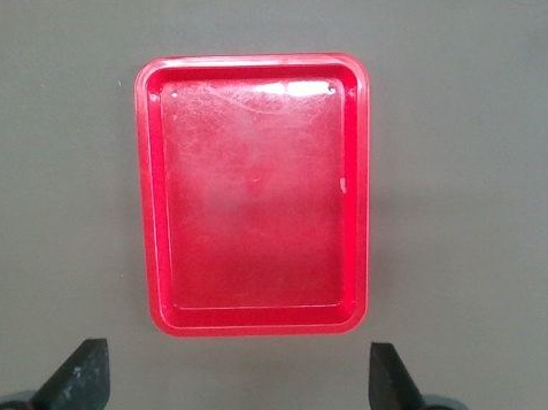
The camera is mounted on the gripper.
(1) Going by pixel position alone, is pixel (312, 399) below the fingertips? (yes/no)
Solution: yes
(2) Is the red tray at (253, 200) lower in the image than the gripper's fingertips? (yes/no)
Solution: no
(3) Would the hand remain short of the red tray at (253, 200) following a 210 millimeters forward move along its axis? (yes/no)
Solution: yes
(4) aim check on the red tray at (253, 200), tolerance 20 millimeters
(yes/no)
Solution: yes
